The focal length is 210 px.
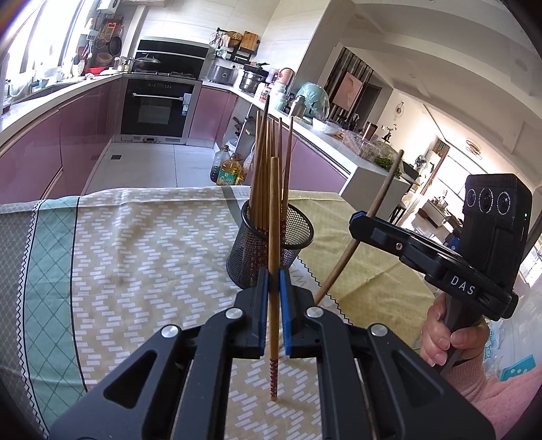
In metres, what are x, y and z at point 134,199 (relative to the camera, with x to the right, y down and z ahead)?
(-0.221, -0.031, 0.282)

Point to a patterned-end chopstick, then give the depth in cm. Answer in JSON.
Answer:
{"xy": [274, 237], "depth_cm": 12.1}

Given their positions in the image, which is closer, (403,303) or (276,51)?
(403,303)

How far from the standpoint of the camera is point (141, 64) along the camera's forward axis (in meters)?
1.42

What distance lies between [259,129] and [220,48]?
2709 millimetres

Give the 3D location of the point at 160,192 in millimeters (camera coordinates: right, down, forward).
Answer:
(-190, -45, 315)

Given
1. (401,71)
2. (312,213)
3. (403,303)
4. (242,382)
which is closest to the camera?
(242,382)

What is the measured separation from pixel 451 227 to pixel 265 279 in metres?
5.88

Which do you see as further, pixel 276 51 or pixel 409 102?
pixel 409 102

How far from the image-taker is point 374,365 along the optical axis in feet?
0.17

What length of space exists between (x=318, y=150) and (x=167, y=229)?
82.2 centimetres

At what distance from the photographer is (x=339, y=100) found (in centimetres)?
321.4

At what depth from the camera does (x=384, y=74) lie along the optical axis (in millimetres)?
3104

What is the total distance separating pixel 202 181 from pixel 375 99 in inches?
159.64

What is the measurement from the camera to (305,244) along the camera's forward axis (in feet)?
0.74

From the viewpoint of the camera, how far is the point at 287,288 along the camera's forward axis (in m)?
0.10

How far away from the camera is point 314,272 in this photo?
33.2 cm

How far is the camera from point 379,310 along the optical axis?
30.9cm

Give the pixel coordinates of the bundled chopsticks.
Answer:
[267, 162]
